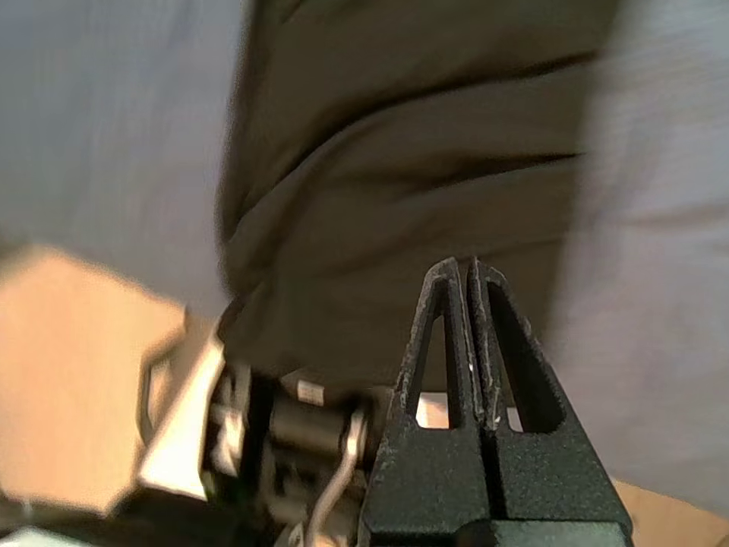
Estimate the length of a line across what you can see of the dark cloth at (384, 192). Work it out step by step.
Real size: about 25.4 cm
Edges: (220, 192), (577, 192)
Size in the image = 577 - 220 = 357 px
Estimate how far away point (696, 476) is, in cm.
34.8
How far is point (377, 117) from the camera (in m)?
0.309
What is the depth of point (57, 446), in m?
1.204
